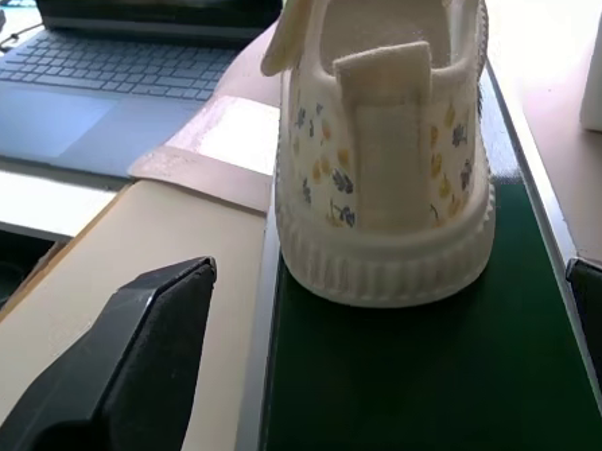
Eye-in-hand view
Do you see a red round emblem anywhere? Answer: no
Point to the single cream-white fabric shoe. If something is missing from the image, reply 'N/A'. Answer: column 384, row 155
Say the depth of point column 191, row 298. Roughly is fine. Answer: 9 centimetres
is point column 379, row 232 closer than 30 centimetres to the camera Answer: yes
